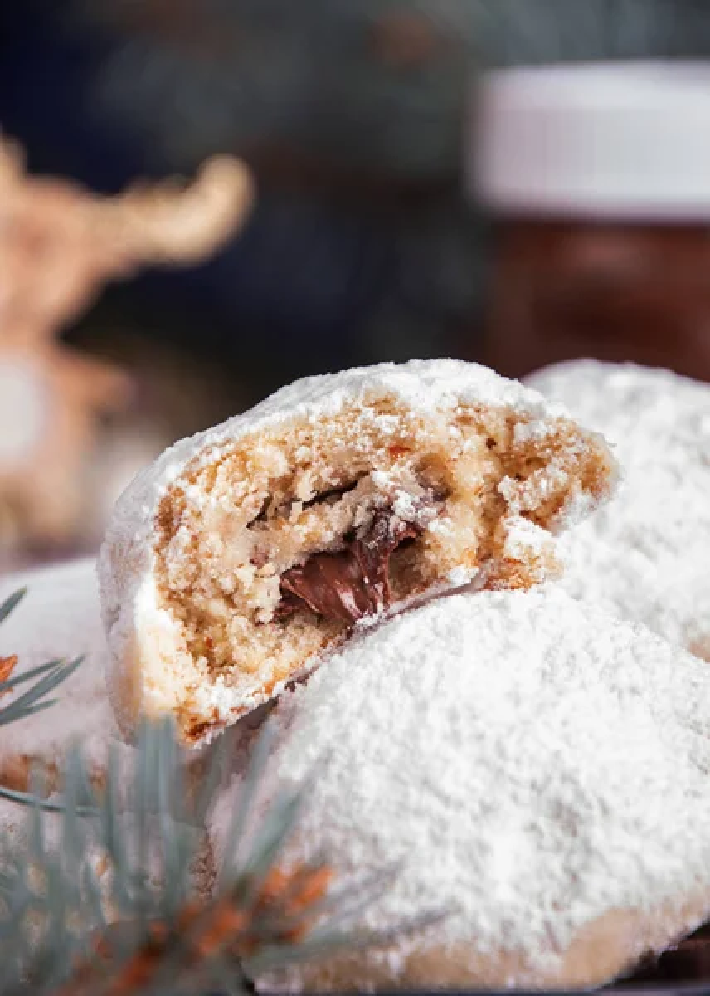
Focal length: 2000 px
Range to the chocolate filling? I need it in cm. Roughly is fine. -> around 18 centimeters
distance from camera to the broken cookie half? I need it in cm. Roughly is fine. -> around 18 centimeters
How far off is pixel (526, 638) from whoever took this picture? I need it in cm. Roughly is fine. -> around 16 centimeters
